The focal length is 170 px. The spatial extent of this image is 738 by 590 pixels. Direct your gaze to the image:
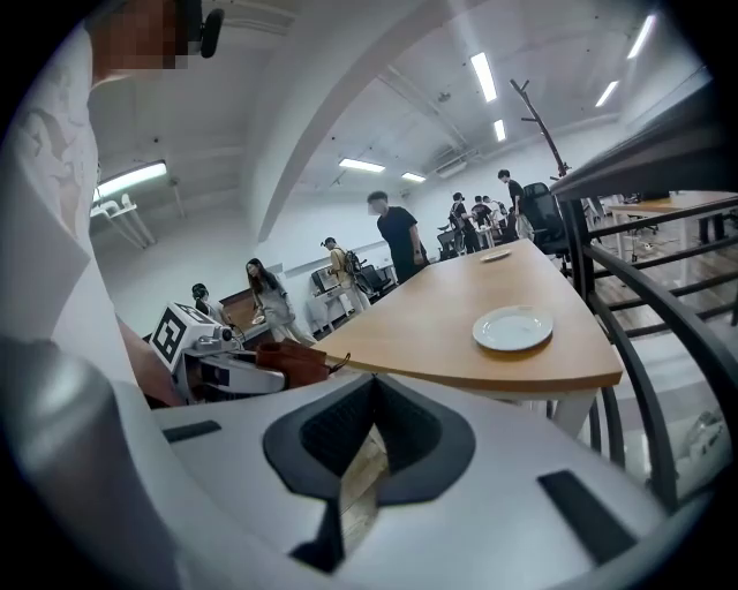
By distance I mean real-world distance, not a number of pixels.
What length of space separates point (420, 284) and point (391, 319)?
1.312 ft

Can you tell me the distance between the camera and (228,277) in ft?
7.28

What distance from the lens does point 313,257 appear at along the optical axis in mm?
3232

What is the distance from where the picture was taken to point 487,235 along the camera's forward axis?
10.924 feet

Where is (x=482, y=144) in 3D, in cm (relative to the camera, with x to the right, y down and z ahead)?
(297.0, -393.6, 343.4)

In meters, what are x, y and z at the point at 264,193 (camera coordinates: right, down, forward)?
(-1.242, -1.093, 1.642)

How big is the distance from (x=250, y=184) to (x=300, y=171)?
1.12 metres

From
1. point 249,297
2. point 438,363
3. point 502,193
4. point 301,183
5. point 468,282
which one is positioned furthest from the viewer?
point 502,193

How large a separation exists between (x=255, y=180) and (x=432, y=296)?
7.977ft

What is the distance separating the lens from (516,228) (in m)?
3.29

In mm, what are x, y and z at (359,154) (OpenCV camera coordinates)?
(-300, -2798, 3094)

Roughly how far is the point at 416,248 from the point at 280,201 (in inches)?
62.78

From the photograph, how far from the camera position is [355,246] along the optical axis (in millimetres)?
3936

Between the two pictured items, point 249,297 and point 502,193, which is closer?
point 249,297

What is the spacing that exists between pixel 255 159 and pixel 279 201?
2.193ft

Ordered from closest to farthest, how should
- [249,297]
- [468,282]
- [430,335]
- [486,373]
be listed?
[486,373]
[430,335]
[468,282]
[249,297]

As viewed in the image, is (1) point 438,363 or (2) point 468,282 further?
(2) point 468,282

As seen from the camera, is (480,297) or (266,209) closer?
(480,297)

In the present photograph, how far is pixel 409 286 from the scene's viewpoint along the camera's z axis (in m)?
0.95

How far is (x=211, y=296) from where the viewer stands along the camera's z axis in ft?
6.60

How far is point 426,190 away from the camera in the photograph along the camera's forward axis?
499.8 cm

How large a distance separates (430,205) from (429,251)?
1.48 m

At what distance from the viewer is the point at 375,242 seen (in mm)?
4332
